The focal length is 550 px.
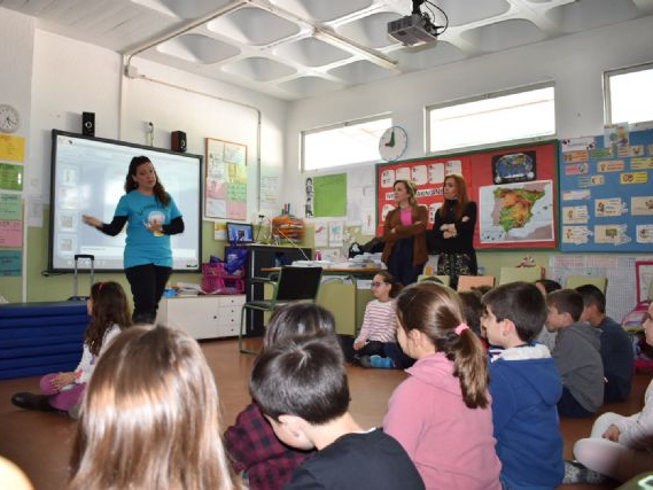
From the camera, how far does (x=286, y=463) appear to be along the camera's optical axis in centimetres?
138

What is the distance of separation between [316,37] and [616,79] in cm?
267

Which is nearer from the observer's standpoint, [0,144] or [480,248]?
[0,144]

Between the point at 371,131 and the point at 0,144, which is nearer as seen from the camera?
the point at 0,144

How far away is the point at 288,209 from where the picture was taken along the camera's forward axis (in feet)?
22.9

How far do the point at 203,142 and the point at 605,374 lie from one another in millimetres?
4632

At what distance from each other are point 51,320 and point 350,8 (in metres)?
3.38

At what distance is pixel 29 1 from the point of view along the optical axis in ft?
14.3

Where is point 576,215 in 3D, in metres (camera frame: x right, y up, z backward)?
(2.20, 0.26, -4.87)

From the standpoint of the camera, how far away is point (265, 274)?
6.07 meters

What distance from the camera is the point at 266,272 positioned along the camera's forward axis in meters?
6.07

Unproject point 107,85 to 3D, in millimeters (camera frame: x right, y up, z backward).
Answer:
(-2139, 1556, -5306)

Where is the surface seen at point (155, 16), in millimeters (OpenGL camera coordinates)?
(-1460, 1949, -4651)

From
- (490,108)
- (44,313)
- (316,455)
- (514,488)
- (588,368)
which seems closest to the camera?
(316,455)

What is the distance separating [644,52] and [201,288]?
4.70m

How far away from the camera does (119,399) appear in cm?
65

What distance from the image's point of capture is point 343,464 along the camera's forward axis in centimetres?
84

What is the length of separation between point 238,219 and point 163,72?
1.80m

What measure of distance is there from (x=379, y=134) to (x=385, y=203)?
2.78 ft

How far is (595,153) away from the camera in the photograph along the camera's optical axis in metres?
4.79

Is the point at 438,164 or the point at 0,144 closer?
the point at 0,144

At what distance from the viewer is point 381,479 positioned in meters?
0.84

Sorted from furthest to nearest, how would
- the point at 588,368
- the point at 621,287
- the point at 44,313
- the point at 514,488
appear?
the point at 621,287 → the point at 44,313 → the point at 588,368 → the point at 514,488
